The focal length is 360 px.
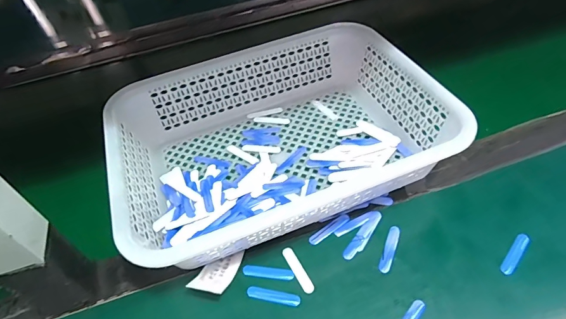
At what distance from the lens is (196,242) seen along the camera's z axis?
1.144ft

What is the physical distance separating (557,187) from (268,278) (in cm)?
32.9

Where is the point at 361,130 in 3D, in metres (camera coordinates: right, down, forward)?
(0.103, -0.038, 0.479)

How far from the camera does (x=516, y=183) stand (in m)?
0.41

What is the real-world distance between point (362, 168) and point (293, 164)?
0.08 meters

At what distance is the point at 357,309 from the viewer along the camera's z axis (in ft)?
1.11

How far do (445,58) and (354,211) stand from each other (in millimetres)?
1183

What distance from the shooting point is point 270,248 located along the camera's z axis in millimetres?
381

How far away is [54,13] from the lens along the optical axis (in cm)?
146.2

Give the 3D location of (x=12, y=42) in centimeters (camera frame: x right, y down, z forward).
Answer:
(-89.2, -38.4, 119.5)

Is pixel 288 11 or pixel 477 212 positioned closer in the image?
pixel 477 212

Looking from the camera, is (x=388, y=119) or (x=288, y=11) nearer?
(x=388, y=119)

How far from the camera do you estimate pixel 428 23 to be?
1326 mm

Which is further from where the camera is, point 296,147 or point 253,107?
point 253,107

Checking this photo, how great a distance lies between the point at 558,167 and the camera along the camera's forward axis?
41.6 centimetres

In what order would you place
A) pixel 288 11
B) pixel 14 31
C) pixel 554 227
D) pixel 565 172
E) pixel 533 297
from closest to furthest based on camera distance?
pixel 533 297 < pixel 554 227 < pixel 565 172 < pixel 288 11 < pixel 14 31

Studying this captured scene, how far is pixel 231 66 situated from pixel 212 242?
0.24 metres

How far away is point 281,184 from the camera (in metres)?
0.43

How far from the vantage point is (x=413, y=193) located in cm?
41.4

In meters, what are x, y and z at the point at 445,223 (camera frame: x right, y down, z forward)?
(0.172, 0.068, 0.387)

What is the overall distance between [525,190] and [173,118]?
0.43 m

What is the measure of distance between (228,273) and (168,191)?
133mm

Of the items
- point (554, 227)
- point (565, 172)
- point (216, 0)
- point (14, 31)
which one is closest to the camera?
point (554, 227)
